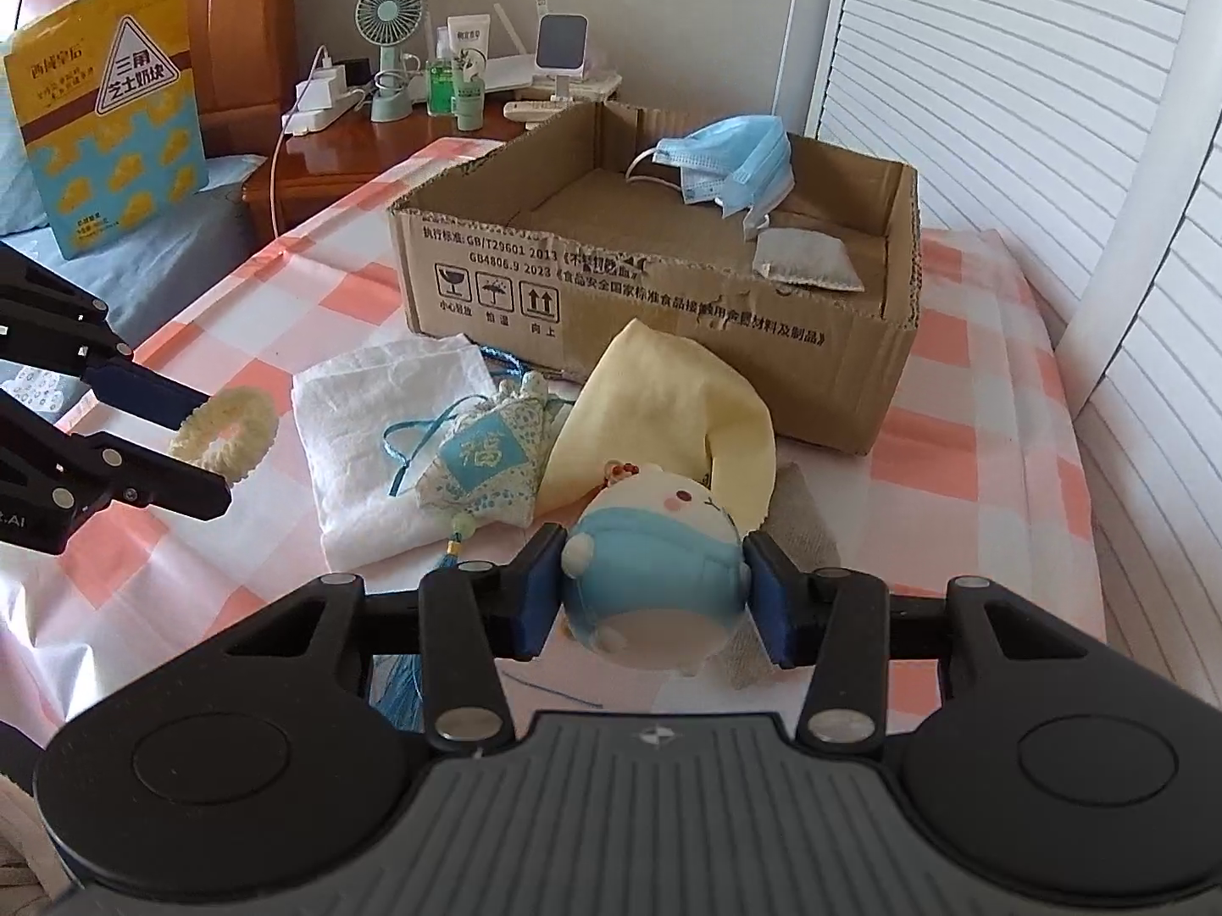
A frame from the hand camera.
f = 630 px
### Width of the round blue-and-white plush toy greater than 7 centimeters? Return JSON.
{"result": false}

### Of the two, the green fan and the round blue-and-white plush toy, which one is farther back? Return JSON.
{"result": "green fan"}

